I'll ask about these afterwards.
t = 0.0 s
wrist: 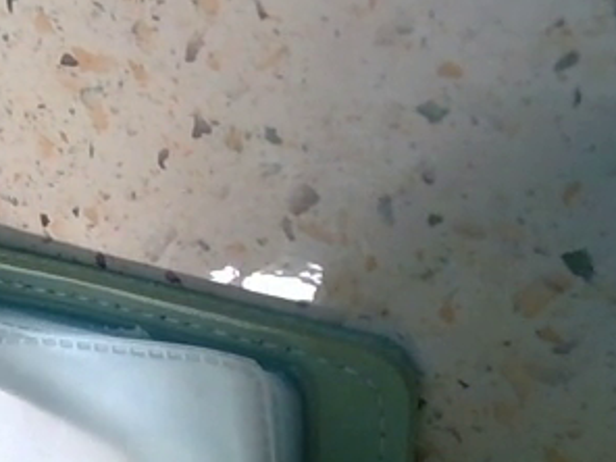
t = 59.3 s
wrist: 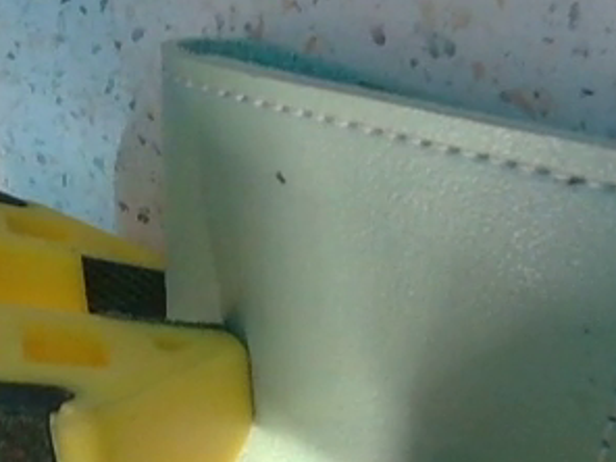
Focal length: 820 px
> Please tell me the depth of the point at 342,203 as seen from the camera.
~9.2 centimeters
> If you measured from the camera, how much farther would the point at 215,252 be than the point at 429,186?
~2.8 centimeters
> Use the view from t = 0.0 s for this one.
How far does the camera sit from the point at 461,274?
~7.4 centimeters
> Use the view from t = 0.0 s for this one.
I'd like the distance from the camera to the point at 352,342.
~8.1 centimeters
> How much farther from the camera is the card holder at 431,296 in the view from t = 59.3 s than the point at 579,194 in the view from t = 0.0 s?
2.1 centimeters
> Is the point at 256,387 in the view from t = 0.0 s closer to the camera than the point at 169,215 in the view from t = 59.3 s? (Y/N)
Y
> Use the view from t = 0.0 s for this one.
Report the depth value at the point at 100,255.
~9.3 centimeters
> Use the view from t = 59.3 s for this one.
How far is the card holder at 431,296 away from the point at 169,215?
~4.6 centimeters
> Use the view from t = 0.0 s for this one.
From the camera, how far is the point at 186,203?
~8.5 centimeters
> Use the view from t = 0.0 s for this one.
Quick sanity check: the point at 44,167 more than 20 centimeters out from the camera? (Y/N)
N
